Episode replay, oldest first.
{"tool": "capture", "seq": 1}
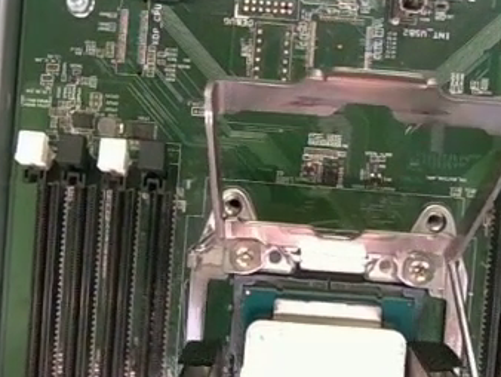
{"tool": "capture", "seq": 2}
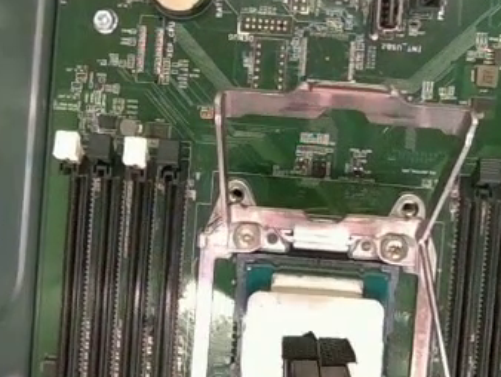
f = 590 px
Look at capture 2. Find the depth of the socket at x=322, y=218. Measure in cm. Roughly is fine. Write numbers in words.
Nineteen centimetres
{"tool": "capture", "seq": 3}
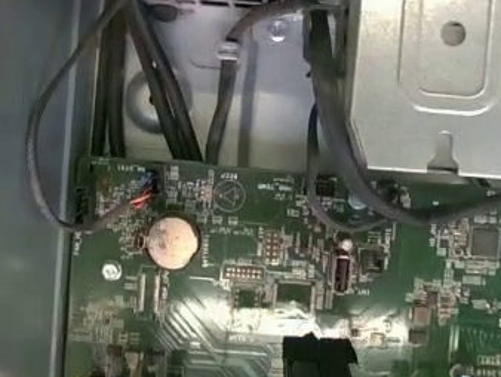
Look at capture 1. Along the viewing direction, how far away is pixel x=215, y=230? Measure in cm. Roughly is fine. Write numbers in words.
Seventeen centimetres
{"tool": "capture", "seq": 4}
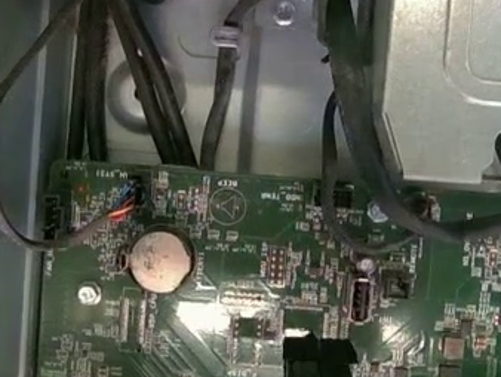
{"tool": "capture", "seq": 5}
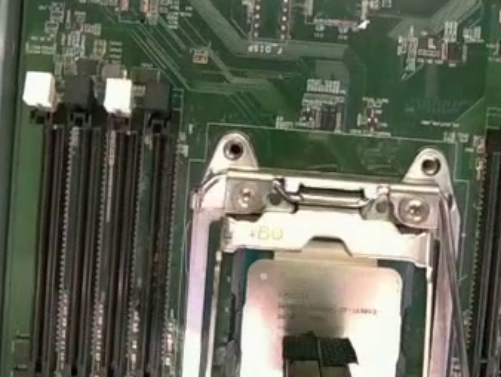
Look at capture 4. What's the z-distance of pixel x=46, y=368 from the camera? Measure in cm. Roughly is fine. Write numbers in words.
Twenty-one centimetres
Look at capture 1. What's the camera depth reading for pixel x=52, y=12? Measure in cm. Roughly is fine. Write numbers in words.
Sixteen centimetres
